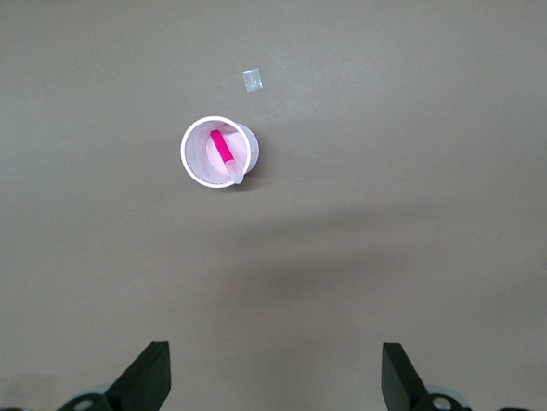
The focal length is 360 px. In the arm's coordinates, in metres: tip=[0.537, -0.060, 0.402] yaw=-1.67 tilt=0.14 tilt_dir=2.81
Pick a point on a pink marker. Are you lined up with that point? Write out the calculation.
Pink marker: pixel (236, 174)
Spot straight below the gripper: (302, 195)
Gap right in the image ≈ -0.078 m
Gap up in the image ≈ 0.047 m
Image right, in the arm's axes = (cos(yaw), sin(yaw)) = (cos(-1.67), sin(-1.67)) = (-0.099, -0.995)
Image up, in the arm's axes = (-sin(yaw), cos(yaw)) = (0.995, -0.099)
Move = gap right × image right + gap up × image up = -0.078 × (-0.099, -0.995) + 0.047 × (0.995, -0.099) = (0.054, 0.073) m
Target = tip + move = (0.537, -0.060) + (0.054, 0.073) = (0.591, 0.013) m
Distance to move = √(0.054² + 0.073²) = 0.091 m
Lined up (within 0.02 m)? 0.091 ≥ 0.02, so no
